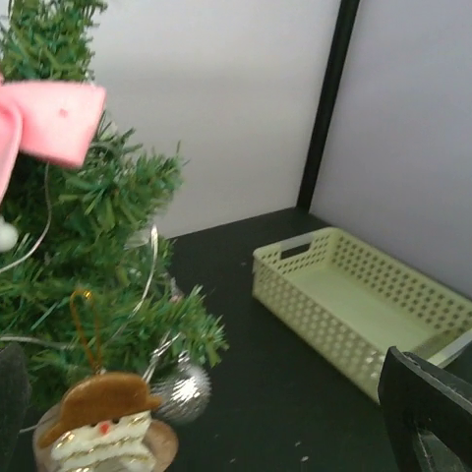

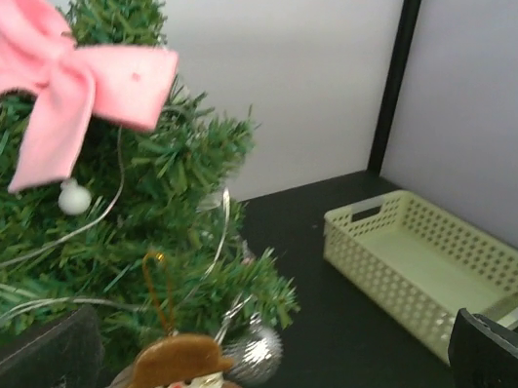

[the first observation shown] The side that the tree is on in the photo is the left.
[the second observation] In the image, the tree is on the left.
